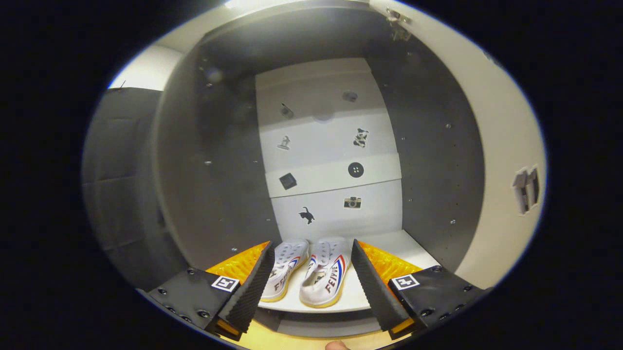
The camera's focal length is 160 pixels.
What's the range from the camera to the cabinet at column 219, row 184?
24.3 cm.
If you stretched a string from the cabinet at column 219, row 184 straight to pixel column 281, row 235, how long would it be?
23.8 cm.
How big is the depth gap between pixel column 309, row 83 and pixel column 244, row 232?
8.6 cm.
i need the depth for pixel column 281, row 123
38.1 cm.
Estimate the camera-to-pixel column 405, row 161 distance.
32.0 cm.
